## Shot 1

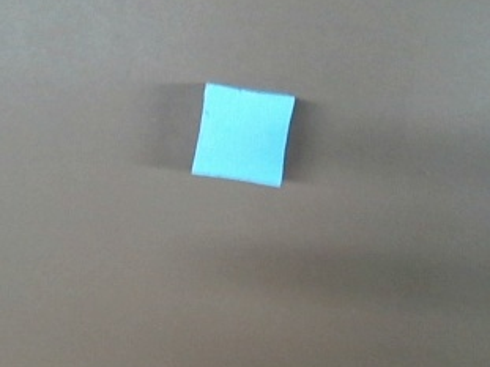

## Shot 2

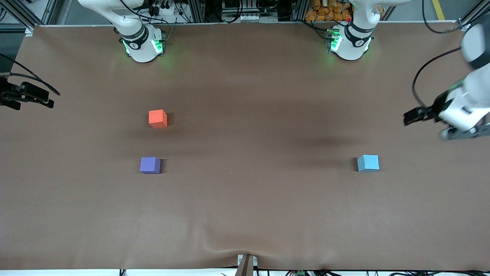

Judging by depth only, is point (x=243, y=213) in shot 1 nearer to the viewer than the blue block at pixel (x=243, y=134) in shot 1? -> No.
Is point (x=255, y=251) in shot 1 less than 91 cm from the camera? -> Yes.
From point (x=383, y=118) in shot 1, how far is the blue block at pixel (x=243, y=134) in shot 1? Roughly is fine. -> 12 cm.
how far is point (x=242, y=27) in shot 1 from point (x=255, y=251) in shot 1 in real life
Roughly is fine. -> 17 cm.
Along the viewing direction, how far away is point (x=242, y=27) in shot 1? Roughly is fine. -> 45 cm.
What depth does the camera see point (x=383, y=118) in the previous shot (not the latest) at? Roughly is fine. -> 47 cm.
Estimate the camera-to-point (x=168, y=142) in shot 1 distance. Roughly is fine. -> 46 cm.
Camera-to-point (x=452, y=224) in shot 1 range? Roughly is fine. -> 48 cm.
